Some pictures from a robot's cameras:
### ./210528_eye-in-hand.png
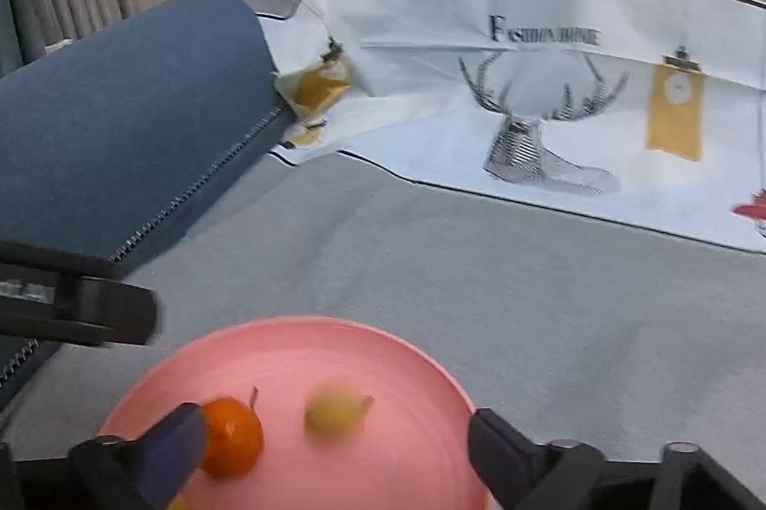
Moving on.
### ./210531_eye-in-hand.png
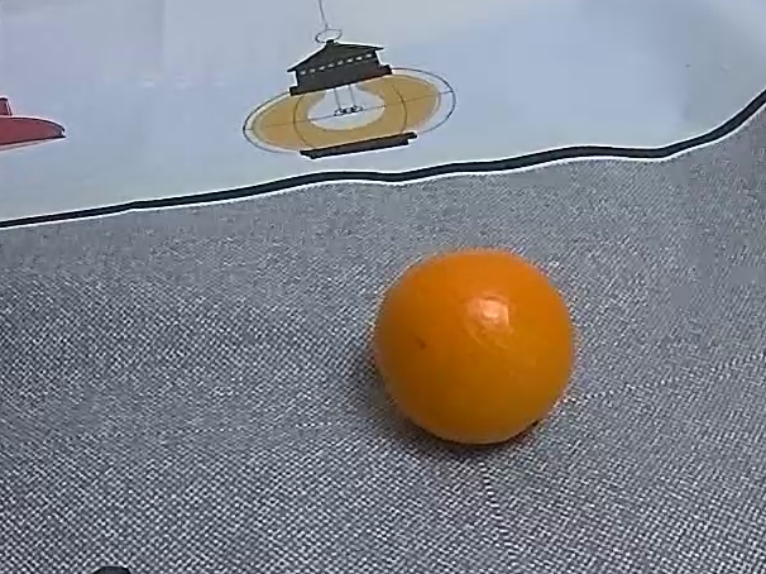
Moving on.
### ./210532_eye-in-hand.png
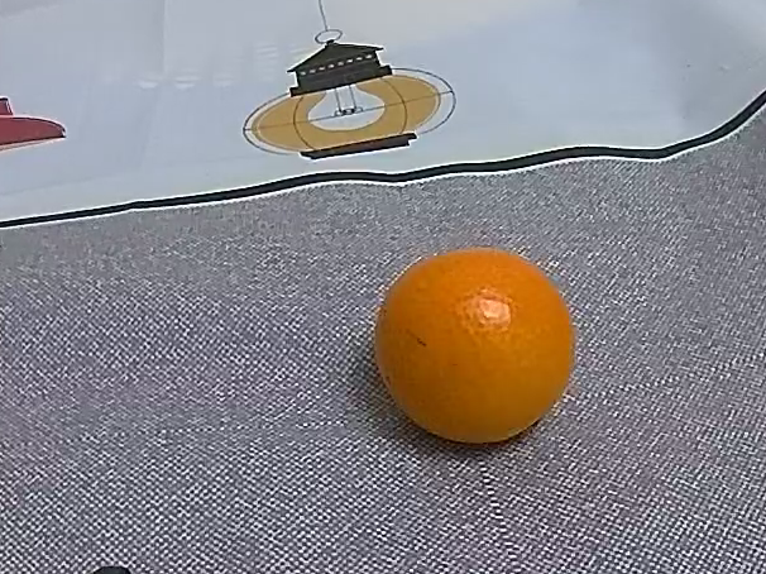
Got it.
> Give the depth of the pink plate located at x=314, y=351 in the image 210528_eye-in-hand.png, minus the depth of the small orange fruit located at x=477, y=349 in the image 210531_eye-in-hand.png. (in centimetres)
13.2 centimeters
